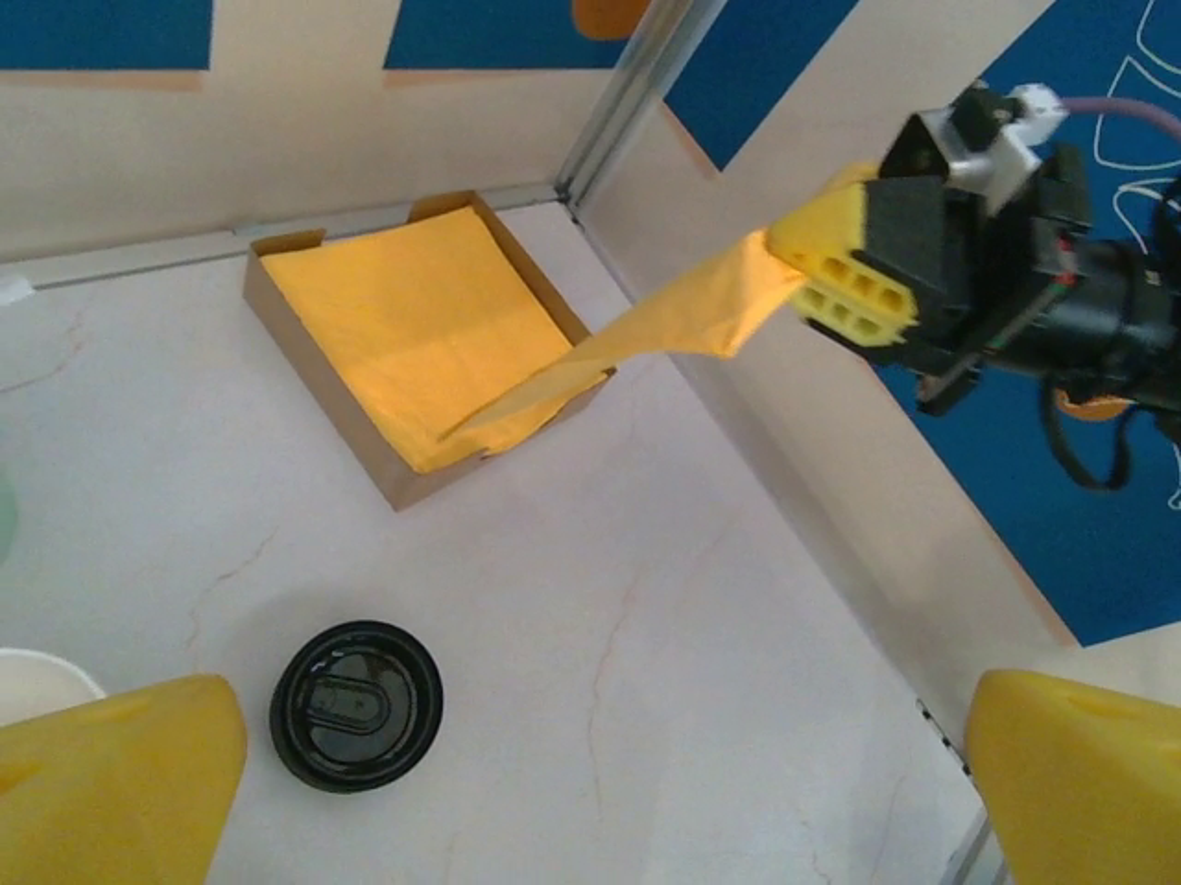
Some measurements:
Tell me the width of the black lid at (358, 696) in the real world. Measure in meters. 0.090
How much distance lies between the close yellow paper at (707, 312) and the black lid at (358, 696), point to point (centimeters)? 29.9
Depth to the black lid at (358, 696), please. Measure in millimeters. 412
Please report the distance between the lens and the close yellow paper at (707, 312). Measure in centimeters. 26.3
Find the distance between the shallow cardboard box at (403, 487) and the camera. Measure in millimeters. 491
